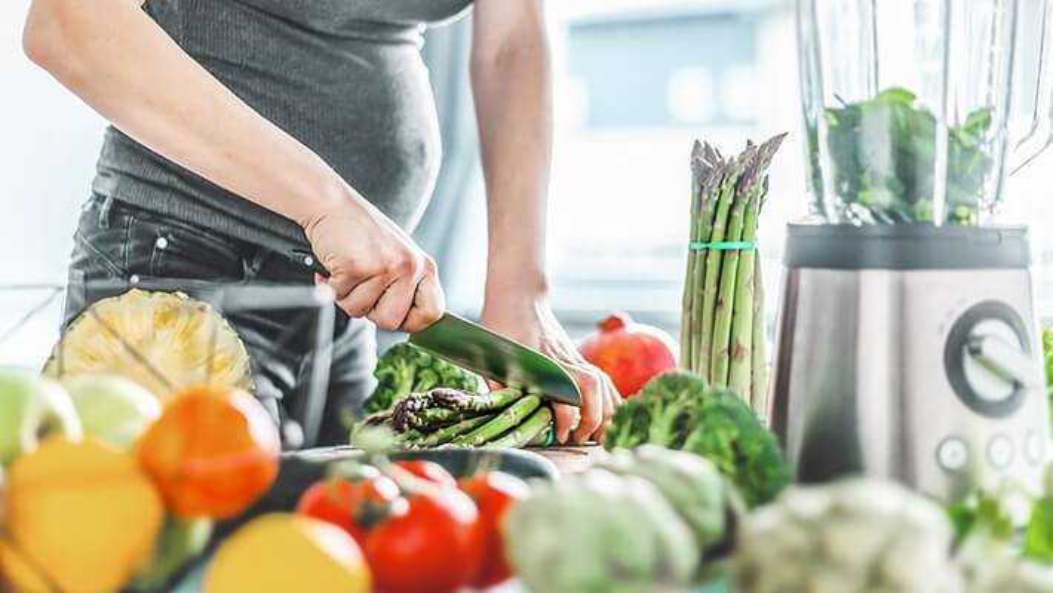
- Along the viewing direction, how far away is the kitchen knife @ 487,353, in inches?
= 63.9
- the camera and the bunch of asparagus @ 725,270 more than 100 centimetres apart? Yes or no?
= Yes
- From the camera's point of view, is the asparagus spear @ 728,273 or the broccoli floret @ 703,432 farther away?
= asparagus spear
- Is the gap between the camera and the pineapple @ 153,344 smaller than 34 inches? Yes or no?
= No
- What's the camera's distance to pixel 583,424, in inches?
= 67.2
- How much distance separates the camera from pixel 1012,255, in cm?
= 130.2
